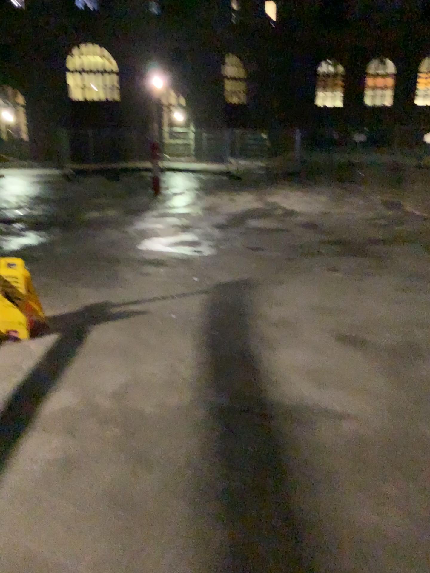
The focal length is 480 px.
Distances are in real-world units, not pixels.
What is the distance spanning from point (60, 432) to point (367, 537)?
1.69m

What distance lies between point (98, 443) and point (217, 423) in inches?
26.6

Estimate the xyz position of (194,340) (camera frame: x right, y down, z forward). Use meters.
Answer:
(-0.15, 0.48, 3.82)

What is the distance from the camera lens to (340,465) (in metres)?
2.42

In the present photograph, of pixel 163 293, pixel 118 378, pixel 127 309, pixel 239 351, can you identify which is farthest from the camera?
pixel 163 293

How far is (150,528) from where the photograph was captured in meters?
2.06

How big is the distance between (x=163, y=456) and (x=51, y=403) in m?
0.91

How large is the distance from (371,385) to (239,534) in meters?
1.50

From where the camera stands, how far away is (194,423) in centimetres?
278

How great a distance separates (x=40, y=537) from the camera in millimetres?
2027

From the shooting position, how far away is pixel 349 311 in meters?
4.38

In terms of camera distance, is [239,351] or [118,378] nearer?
[118,378]

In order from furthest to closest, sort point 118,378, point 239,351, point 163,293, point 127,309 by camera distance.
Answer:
1. point 163,293
2. point 127,309
3. point 239,351
4. point 118,378

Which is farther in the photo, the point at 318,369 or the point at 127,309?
the point at 127,309

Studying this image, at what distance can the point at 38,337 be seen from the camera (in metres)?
3.88

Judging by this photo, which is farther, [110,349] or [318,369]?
[110,349]

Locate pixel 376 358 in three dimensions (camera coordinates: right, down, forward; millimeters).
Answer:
(1184, 569, 3471)

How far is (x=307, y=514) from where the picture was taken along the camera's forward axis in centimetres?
212

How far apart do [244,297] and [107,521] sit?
295 cm

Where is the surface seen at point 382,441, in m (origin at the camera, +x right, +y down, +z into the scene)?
(0.92, 0.88, 2.60)

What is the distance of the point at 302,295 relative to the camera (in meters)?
4.86

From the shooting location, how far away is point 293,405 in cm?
293

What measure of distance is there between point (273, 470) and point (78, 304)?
2.83 metres
